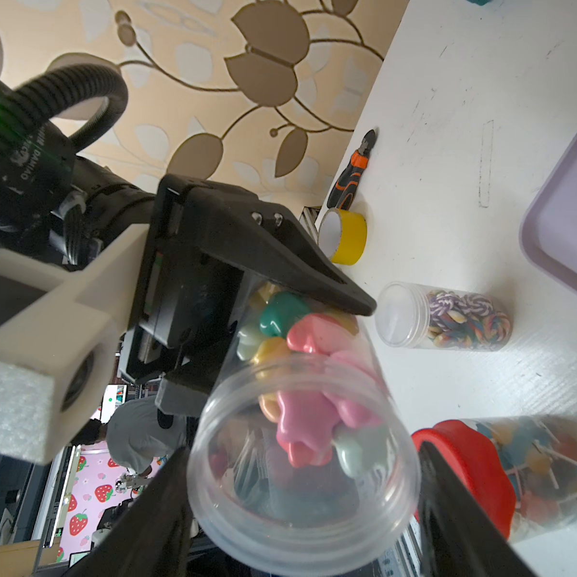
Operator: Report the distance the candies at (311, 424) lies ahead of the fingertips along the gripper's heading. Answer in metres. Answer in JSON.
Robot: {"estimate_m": 0.005}
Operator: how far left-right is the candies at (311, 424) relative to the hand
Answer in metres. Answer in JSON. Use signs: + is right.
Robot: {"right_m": 0.005}
